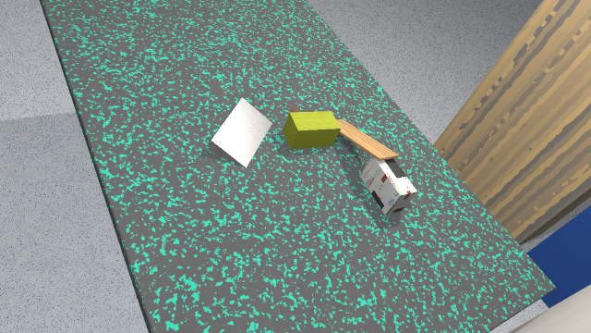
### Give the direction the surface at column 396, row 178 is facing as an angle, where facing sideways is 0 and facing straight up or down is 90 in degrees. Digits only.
89

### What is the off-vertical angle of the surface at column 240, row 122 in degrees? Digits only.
69

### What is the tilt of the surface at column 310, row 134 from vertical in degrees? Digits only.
2

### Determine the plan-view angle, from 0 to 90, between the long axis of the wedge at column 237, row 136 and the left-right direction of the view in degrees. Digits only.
72

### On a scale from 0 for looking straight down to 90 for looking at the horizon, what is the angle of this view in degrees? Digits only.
45

